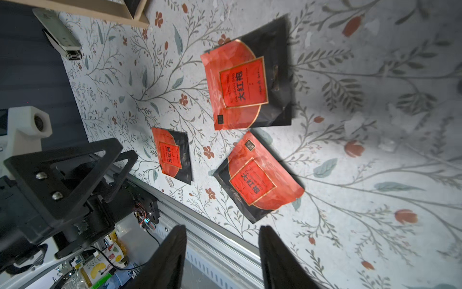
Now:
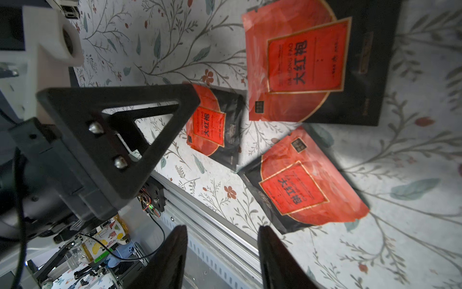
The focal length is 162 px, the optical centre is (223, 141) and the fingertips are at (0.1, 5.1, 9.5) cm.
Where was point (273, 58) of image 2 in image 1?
[224, 83]
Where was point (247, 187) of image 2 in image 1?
[222, 186]
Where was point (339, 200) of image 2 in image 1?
[283, 184]
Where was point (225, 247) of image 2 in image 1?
[212, 248]
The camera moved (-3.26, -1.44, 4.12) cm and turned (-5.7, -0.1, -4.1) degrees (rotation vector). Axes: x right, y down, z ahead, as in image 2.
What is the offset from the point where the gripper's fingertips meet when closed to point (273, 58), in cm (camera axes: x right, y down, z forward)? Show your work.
In image 1: (224, 83)
Lens distortion: small
Corrected for the turn = (224, 83) rotated by (5.7, 0.1, 4.1) degrees = (229, 64)
Shift in x = 229 - 273 = -44 px
Pixels from centre = 229 - 223 = 6 px
Depth = (focal length * move right - pixels from centre * move ahead) / shift = (162 * (-3.26) - 6 * 4.12) / (-44) = (-528.12 - 24.72) / (-44) = -552.84 / (-44) = 12.6 cm
Right of the camera: about 3.9 cm
Down from the camera: about -6.1 cm
Offset = (right, down, depth) - fingertips = (3.9, -6.1, 12.6) - (0.1, 5.1, 9.5) = (3.8, -11.2, 3.1) cm
Between the fingers? no
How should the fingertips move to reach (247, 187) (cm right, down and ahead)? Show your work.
In image 1: (222, 186)
Lens distortion: small
Corrected for the turn = (222, 186) rotated by (5.7, 0.1, 4.1) degrees = (220, 169)
Shift in x = 220 - 247 = -27 px
Pixels from centre = 220 - 223 = -3 px
Depth = (focal length * move right - pixels from centre * move ahead) / shift = (162 * (-3.26) - (-3) * 4.12) / (-27) = (-528.12 - (-12.36)) / (-27) = -515.76 / (-27) = 19.1 cm
Right of the camera: about 2.8 cm
Down from the camera: about 5.0 cm
Offset = (right, down, depth) - fingertips = (2.8, 5.0, 19.1) - (0.1, 5.1, 9.5) = (2.7, -0.1, 9.6) cm
Between the fingers? no
